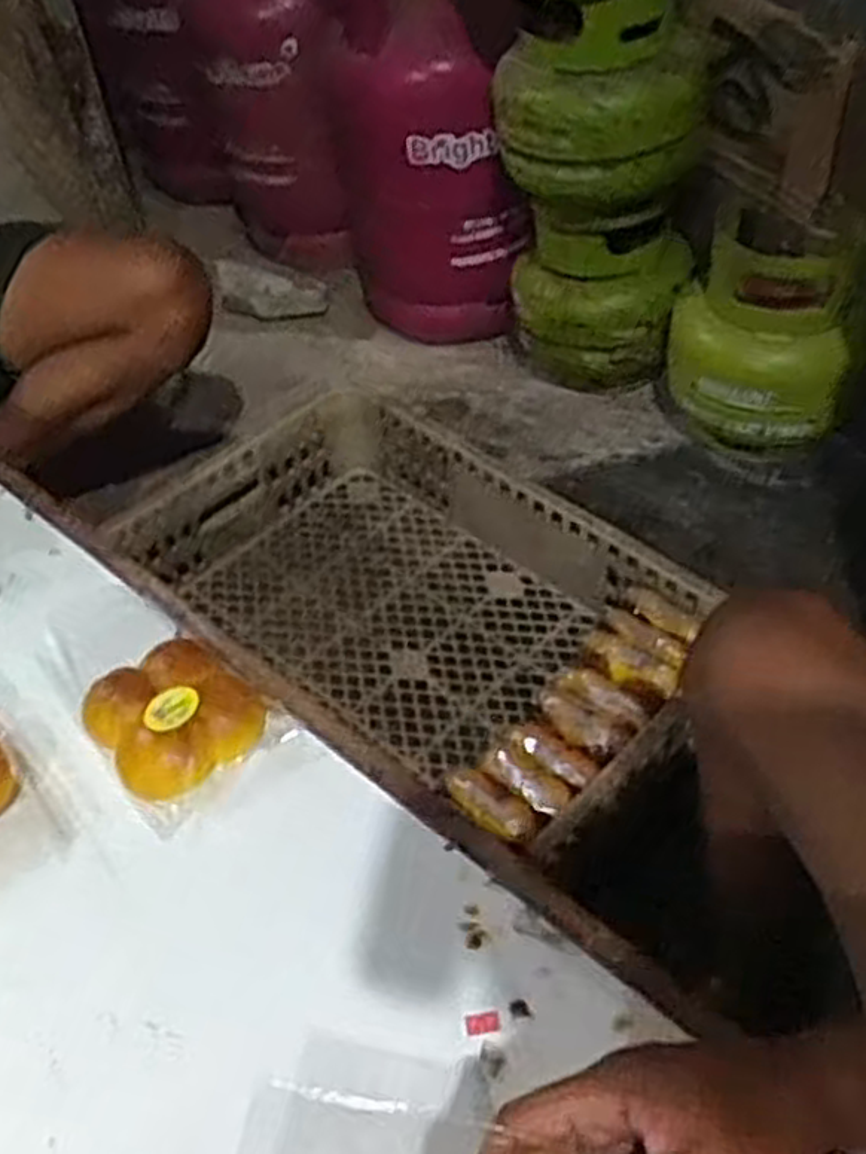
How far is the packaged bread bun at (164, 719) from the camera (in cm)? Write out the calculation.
Endpoints: (120, 779), (260, 693)
Physical size ≈ 12.1 cm
Size in pixels = √((260 - 120)² + (779 - 693)²) = 164 px
Focal length ≈ 1050 px
Depth = focal length × physical size / size in pixels = 1050 × 12.1 / 164 = 77.5 cm
